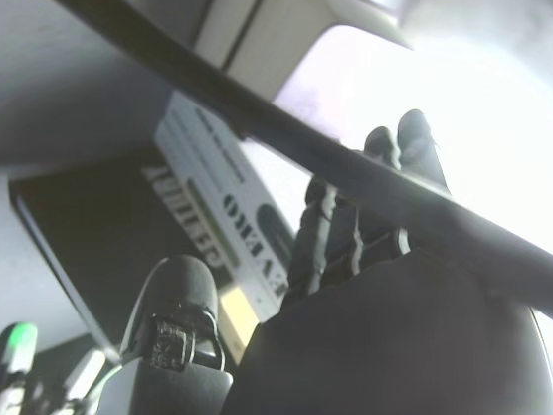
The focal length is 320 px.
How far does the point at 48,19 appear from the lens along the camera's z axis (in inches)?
8.37

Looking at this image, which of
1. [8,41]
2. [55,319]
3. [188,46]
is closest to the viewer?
[8,41]

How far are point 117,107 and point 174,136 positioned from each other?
0.167ft

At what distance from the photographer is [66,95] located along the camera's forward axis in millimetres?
262

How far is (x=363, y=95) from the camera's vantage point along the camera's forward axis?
0.927 ft

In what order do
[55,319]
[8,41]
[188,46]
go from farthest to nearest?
1. [55,319]
2. [188,46]
3. [8,41]

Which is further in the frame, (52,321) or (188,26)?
(52,321)

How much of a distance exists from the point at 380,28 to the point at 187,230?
0.247 meters

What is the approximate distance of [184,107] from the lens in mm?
302

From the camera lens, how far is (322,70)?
220 millimetres

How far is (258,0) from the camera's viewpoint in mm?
219

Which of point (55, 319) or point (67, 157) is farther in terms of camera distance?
point (55, 319)

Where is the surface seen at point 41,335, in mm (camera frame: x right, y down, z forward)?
(-432, 238, 628)

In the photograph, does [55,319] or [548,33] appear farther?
[55,319]

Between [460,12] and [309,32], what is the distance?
213mm

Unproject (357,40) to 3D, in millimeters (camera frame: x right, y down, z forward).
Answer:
(52, -108, 208)

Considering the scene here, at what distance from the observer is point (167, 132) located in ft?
1.086

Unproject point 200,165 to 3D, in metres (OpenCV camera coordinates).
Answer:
(-0.068, -0.037, 0.302)

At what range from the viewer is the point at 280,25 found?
0.683 ft

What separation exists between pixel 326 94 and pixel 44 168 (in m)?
0.257

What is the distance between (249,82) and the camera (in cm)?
23.8

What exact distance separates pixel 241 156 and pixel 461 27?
25.5 centimetres

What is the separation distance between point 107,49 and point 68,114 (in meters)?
0.066
